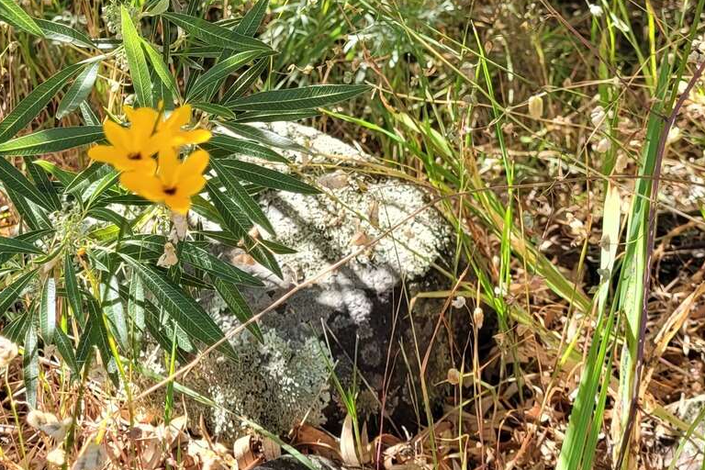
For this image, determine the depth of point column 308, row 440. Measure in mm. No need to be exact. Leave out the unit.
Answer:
1030
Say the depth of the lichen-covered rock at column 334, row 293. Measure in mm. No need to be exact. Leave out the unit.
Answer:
1073
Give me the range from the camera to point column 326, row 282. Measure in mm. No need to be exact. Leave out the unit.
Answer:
1083
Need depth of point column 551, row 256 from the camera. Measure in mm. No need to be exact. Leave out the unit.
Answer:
1141
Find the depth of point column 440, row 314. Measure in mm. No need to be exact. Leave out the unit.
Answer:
1087
